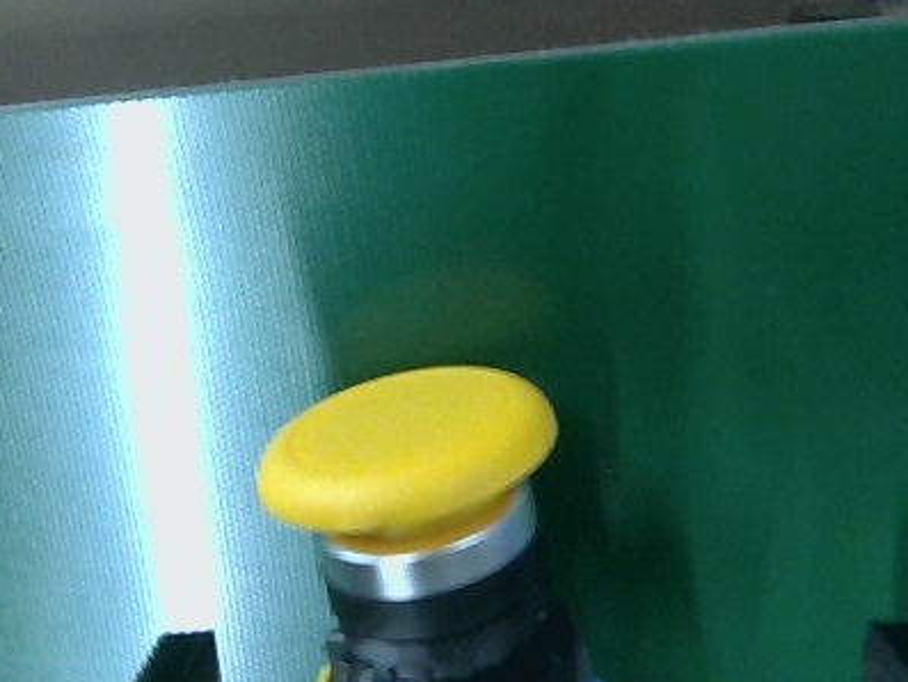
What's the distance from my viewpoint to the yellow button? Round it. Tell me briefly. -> From the lens, the yellow button is about 13 cm away.
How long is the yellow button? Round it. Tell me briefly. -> The length of the yellow button is about 4 cm.
